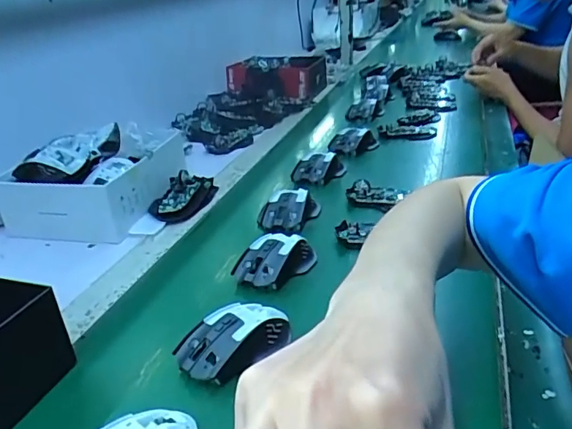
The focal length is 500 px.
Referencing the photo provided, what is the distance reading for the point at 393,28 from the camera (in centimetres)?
242.5

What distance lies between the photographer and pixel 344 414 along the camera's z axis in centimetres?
14.6

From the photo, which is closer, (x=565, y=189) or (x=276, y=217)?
(x=565, y=189)

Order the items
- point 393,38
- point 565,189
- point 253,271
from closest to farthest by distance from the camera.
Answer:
point 565,189 < point 253,271 < point 393,38

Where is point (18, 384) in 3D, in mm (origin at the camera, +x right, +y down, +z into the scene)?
(-219, 139, 408)

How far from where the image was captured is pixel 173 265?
63.9 centimetres

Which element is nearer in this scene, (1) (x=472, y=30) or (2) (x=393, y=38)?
(1) (x=472, y=30)

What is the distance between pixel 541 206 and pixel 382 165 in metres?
0.626

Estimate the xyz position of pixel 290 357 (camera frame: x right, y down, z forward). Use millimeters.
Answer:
(2, 52, 182)

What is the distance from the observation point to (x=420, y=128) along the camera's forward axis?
1010mm

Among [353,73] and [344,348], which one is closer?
[344,348]

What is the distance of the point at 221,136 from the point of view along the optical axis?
105.3cm

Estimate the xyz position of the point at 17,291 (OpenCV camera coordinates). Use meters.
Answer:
(-0.243, 0.070, 0.451)

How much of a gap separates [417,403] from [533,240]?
186 millimetres

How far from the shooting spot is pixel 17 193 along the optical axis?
26.98 inches

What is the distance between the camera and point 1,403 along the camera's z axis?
39.5cm

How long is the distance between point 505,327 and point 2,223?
2.282ft

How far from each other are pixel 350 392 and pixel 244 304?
0.349 m

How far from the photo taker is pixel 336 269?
1.972ft

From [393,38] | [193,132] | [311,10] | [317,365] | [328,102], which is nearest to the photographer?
[317,365]

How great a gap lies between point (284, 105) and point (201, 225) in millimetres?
580

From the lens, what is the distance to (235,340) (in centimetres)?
44.0

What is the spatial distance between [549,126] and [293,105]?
0.589 metres
